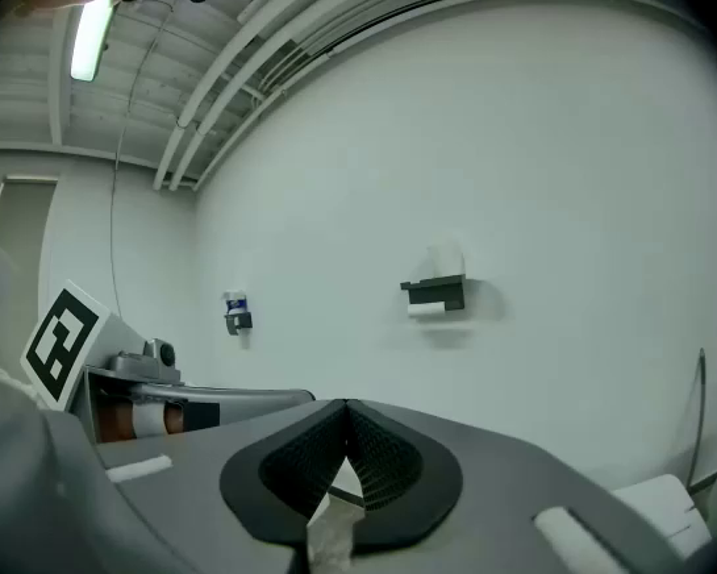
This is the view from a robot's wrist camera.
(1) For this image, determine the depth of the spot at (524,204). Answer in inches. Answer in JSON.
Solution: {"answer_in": 18.3}
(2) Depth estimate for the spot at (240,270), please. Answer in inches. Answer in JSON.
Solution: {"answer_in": 45.8}
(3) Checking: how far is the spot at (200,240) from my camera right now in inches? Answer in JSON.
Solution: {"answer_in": 61.5}
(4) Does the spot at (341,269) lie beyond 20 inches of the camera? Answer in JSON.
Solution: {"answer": true}
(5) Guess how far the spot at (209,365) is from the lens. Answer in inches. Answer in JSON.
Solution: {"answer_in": 58.8}
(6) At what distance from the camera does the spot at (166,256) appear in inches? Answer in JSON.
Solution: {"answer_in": 55.4}
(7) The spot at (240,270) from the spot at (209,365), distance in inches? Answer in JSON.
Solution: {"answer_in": 42.8}
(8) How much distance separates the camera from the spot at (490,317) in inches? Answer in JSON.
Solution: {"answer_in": 20.6}
